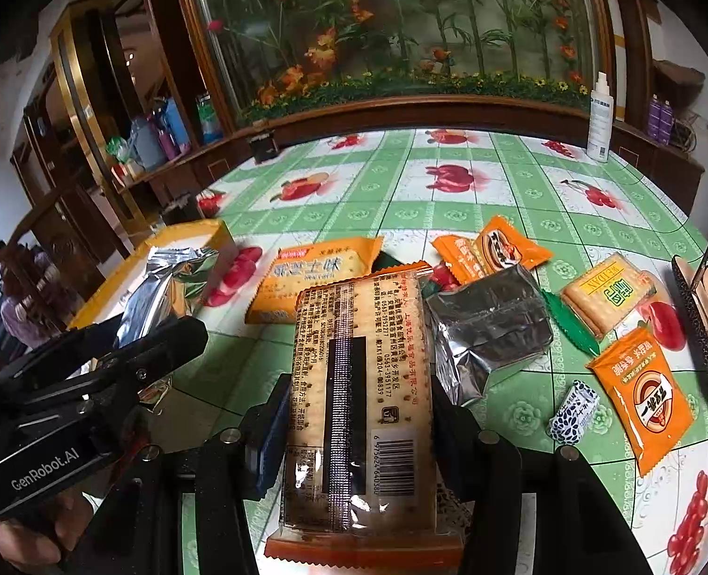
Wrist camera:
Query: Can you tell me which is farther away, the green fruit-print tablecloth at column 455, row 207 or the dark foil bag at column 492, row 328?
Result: green fruit-print tablecloth
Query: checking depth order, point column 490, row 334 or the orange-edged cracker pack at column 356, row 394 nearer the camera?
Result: orange-edged cracker pack at column 356, row 394
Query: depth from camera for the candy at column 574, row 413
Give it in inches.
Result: 4.1
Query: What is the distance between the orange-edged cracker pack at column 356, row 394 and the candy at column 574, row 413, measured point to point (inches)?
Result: 4.5
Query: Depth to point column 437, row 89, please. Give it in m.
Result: 0.951
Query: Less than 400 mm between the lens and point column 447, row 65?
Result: no
